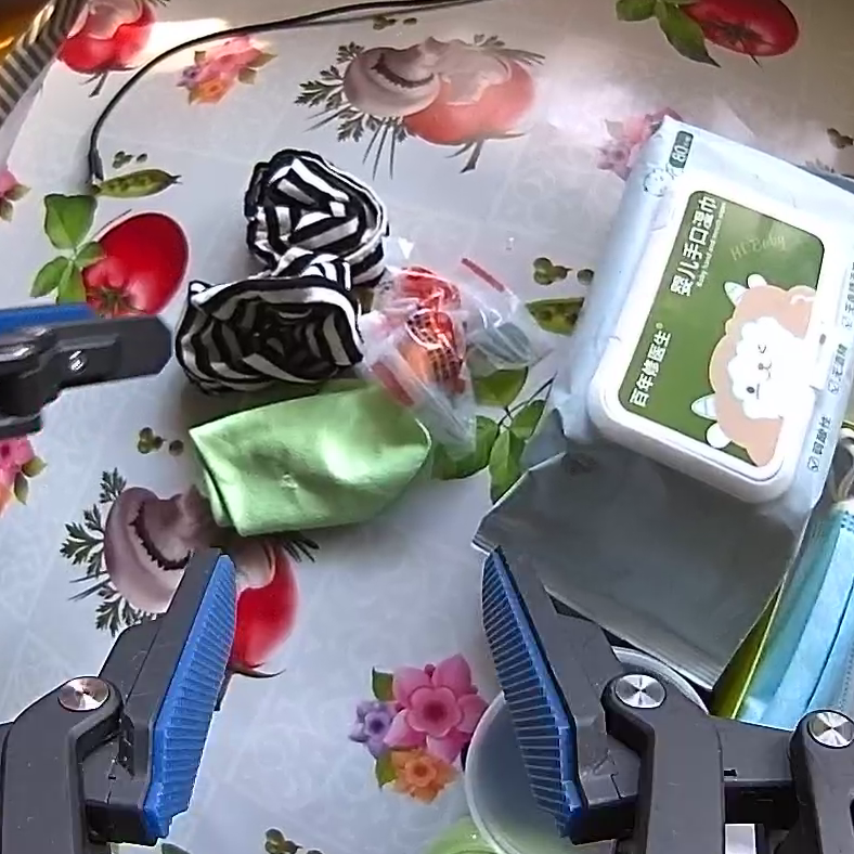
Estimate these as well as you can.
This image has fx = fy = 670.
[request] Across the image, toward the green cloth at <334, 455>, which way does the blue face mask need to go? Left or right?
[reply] Left
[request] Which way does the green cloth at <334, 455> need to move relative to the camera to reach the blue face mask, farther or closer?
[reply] Closer
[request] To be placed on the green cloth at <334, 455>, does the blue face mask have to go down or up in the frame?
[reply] Up
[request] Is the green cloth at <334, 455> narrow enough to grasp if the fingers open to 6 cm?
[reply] Yes
